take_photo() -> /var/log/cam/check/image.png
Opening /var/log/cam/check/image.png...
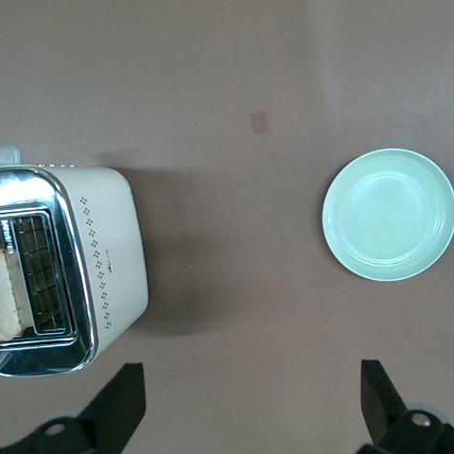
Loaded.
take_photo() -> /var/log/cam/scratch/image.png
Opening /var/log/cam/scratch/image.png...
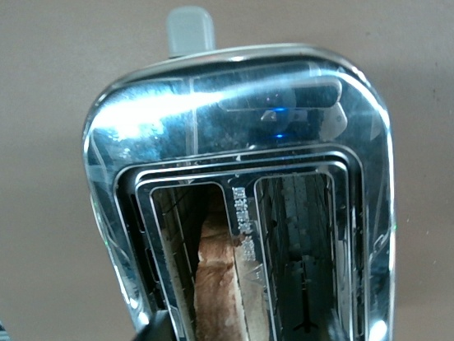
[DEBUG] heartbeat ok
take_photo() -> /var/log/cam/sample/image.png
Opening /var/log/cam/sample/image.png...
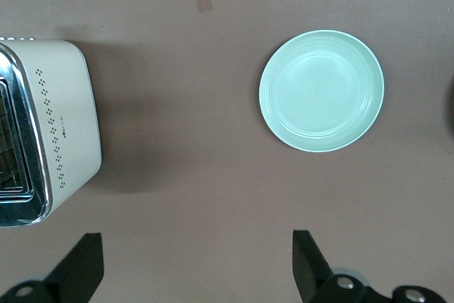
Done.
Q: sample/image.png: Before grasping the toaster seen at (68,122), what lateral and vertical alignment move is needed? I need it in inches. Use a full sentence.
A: Before approaching the toaster seen at (68,122), the arm must first move 8.4 inches to the left and 1.0 inches up.
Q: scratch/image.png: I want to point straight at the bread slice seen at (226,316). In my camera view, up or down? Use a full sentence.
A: To point right at the bread slice seen at (226,316), the image-frame shift for the gripper is up.
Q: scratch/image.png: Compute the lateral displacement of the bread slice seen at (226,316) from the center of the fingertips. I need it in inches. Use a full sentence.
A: The horizontal offset in the image from the tool tip to the bread slice seen at (226,316) is 0.3 inches to the left.
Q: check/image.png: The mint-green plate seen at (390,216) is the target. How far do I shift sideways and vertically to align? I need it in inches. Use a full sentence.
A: The end effector points straight at the mint-green plate seen at (390,216) after shifting 7.1 inches to the right and 2.0 inches up.
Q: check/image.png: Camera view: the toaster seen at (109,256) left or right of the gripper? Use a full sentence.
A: Horizontally, the toaster seen at (109,256) is offset from the gripper to the left.
